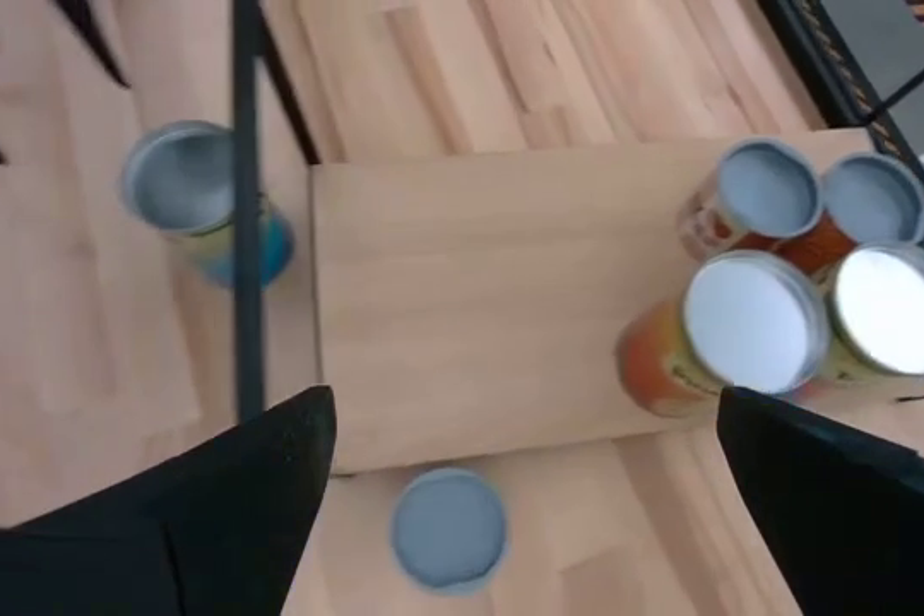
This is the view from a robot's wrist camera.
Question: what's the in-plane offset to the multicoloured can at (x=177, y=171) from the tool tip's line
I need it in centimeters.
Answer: Left by 18.1 cm, up by 2.1 cm

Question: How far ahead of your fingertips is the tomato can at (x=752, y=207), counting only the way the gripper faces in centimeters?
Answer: 23.2 cm

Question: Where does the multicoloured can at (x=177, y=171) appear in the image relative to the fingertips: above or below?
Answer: Above

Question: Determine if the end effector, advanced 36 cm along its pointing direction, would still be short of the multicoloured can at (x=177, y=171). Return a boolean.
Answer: False

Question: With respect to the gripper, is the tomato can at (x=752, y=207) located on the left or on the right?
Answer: Right

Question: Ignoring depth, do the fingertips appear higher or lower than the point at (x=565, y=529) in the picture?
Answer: Higher

